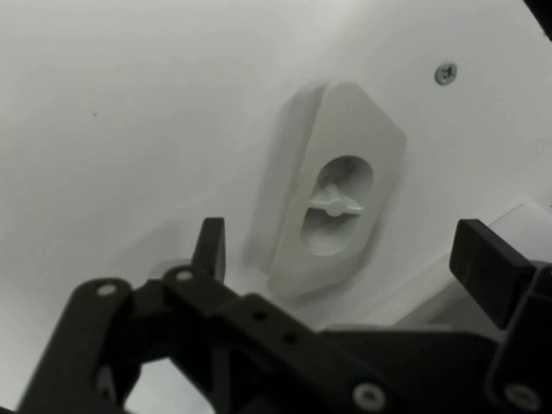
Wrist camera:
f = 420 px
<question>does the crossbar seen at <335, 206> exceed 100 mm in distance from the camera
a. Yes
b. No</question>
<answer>a. Yes</answer>
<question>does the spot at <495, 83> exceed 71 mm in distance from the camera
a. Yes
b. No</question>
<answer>a. Yes</answer>
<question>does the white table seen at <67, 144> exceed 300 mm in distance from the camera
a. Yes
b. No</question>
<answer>b. No</answer>
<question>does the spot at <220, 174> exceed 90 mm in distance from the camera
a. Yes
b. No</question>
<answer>a. Yes</answer>
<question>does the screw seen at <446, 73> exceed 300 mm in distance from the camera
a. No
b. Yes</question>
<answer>a. No</answer>
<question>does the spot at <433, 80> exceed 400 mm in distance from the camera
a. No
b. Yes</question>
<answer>a. No</answer>
